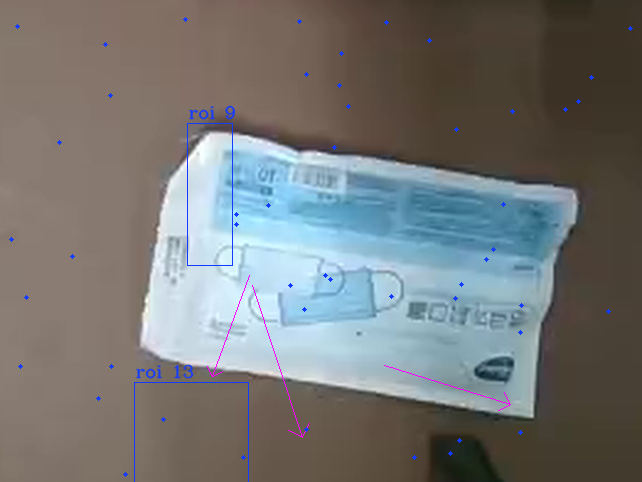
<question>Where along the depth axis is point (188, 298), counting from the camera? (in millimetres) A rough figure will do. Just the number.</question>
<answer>579</answer>
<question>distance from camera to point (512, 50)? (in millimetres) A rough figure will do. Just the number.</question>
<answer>570</answer>
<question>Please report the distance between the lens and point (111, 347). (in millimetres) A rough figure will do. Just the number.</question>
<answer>590</answer>
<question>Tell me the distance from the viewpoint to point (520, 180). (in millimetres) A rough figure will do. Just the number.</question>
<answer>590</answer>
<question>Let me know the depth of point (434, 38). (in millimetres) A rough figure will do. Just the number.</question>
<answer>564</answer>
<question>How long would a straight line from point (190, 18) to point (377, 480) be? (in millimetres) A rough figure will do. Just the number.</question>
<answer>312</answer>
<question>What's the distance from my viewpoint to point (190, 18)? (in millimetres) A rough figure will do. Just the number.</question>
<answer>546</answer>
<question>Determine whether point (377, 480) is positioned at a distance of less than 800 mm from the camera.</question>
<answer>yep</answer>
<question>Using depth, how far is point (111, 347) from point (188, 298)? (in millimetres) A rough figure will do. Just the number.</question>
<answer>60</answer>
